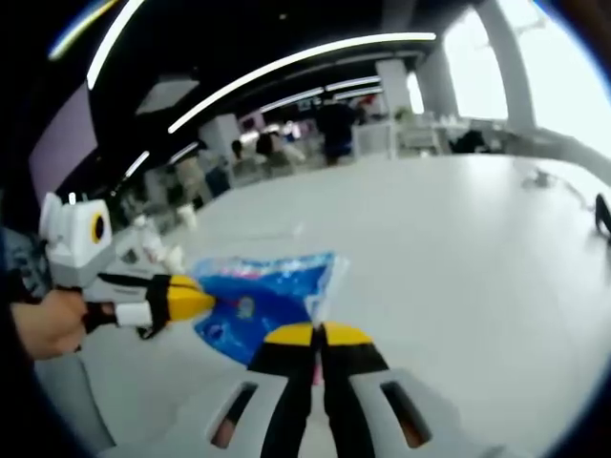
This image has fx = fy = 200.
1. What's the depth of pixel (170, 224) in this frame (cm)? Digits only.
227.7
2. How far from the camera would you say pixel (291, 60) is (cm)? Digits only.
282.1
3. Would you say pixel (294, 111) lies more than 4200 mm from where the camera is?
no
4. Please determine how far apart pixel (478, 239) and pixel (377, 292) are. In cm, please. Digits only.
21.0
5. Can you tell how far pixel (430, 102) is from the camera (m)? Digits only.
3.884
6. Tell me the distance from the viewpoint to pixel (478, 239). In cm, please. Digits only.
26.6
